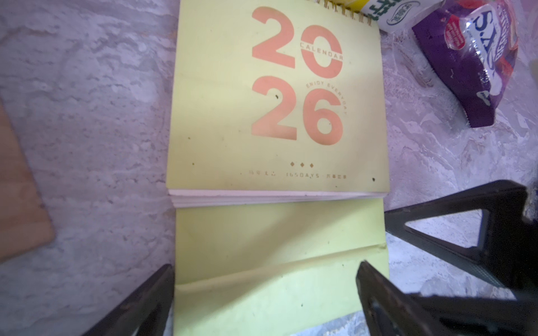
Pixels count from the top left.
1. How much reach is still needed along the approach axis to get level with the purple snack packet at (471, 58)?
14.6 cm.
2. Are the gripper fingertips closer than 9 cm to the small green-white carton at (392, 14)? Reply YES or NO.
NO.
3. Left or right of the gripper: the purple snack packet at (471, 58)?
Right.
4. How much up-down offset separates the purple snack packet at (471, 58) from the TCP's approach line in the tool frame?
Up 9.2 cm.
